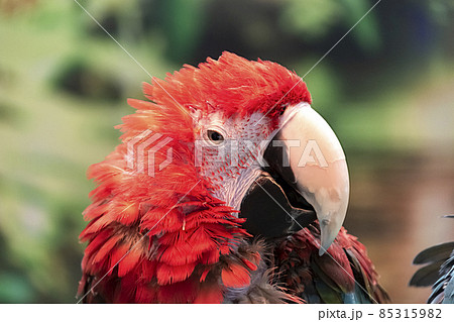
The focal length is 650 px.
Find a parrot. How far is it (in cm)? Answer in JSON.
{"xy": [223, 197], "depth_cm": 39.8}
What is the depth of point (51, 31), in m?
0.48
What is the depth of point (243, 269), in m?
0.39
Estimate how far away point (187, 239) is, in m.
0.38
